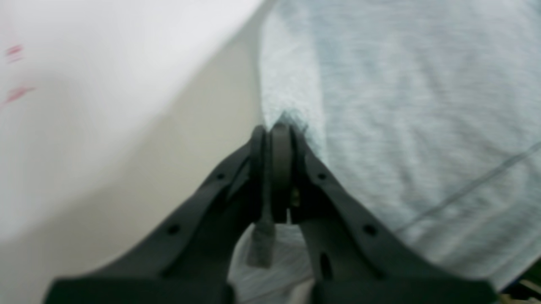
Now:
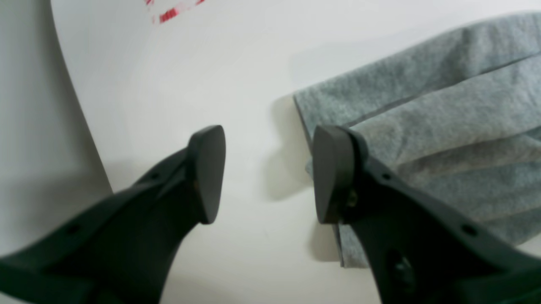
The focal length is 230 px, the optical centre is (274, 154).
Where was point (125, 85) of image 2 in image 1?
out of view
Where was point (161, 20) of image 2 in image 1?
out of view
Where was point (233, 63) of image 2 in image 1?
[75, 165]
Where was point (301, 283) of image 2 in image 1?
out of view
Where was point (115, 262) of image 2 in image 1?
on the gripper
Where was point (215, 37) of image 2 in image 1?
[46, 137]
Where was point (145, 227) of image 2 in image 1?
on the gripper
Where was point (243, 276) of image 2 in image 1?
out of view
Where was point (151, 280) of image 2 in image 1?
on the gripper
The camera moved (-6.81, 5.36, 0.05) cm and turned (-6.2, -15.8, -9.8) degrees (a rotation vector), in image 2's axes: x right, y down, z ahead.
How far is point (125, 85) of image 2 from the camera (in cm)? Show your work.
Same point in image 1: out of view, so can't triangulate
Depth ≈ 27.2 cm
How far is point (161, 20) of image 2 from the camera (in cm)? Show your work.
Same point in image 1: out of view, so can't triangulate
Depth ≈ 24.9 cm
